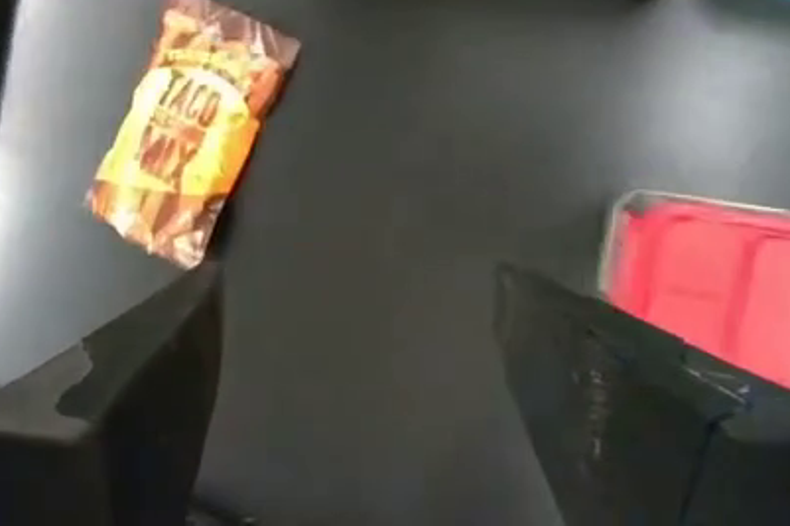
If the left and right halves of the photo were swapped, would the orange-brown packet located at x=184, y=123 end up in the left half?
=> No.
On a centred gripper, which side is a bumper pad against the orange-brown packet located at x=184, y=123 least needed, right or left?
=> Right.
